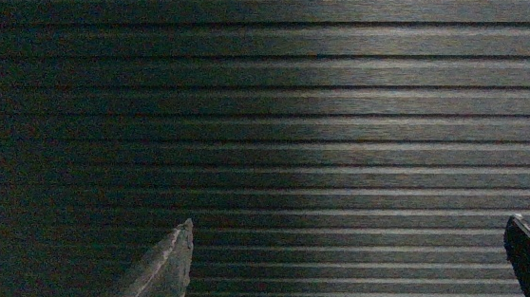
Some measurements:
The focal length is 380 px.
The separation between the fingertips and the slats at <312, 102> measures 8in.
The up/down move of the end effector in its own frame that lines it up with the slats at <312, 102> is 2in down.
